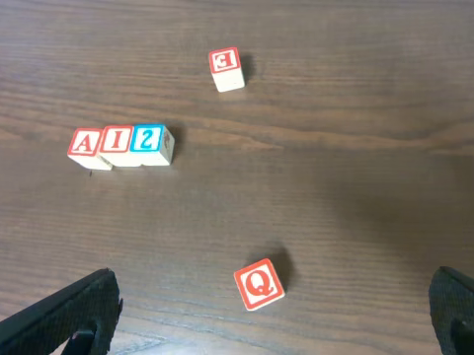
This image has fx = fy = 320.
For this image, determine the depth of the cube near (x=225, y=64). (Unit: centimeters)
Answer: 32.4 centimeters
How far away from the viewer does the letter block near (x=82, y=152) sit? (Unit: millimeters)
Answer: 300 millimeters
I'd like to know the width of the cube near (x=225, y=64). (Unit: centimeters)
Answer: 3.0 centimeters
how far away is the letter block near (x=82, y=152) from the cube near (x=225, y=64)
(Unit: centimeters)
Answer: 16.2 centimeters
